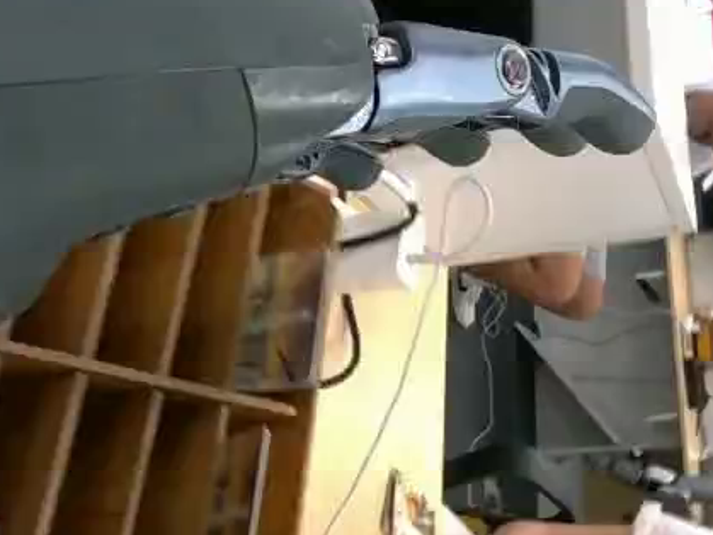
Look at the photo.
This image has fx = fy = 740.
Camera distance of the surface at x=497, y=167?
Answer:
61.8 centimetres
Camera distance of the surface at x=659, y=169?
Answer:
58.2 centimetres
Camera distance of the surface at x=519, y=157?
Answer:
60.0 centimetres
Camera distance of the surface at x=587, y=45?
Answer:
71.7 centimetres
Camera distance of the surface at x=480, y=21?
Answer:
71.2 centimetres
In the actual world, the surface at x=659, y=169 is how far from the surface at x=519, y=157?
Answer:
11.5 centimetres
